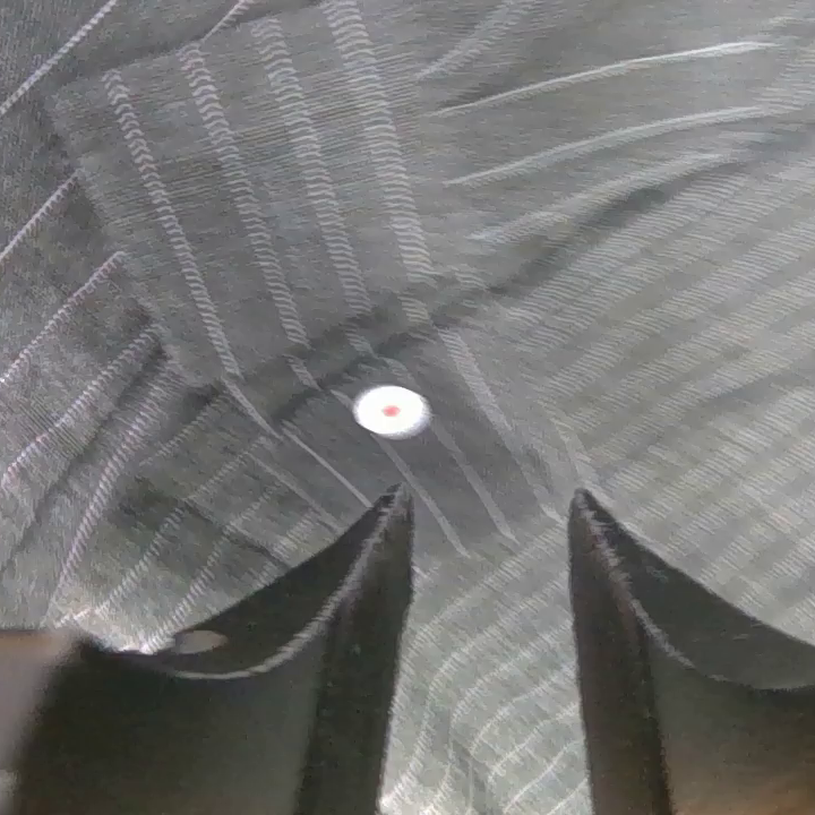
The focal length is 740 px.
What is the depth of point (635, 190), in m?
0.140
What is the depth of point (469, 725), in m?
0.197
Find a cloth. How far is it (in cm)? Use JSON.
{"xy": [757, 250], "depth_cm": 15.0}
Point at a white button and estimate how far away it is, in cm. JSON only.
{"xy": [389, 411], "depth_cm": 15.3}
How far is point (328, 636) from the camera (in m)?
0.076
